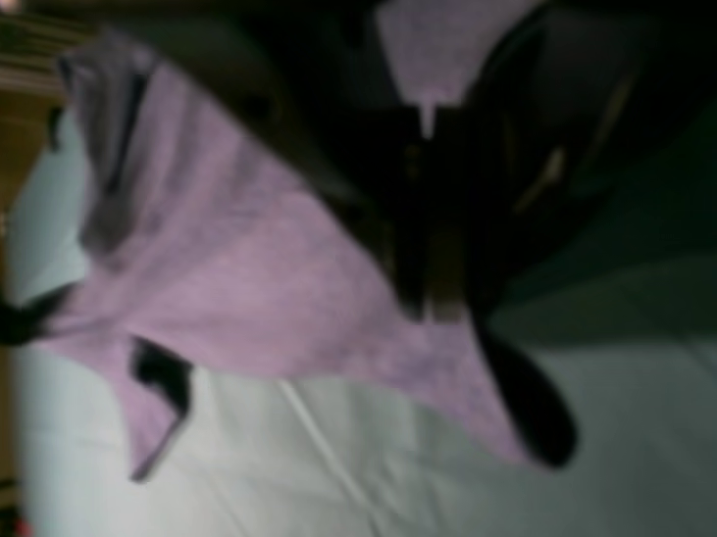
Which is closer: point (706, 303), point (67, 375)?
Point (706, 303)
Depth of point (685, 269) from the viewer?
130 mm
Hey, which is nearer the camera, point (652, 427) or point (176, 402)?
Point (652, 427)
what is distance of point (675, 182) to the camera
130 mm
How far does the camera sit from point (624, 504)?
149 mm
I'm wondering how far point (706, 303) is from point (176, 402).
415 mm
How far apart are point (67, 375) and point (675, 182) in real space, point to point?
791 mm
